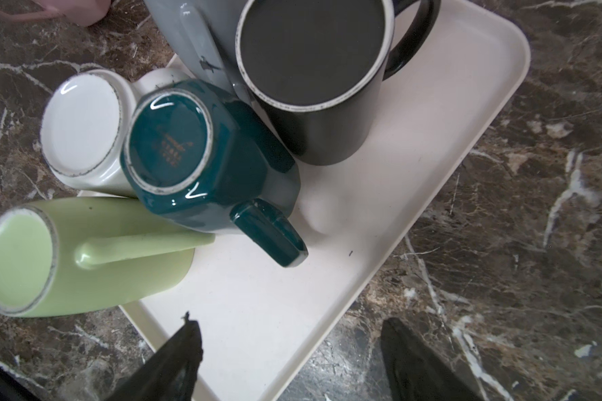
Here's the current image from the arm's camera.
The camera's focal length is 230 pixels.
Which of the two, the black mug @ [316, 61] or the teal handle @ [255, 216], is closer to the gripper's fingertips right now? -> The teal handle.
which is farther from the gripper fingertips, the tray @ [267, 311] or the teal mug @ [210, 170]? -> The tray.
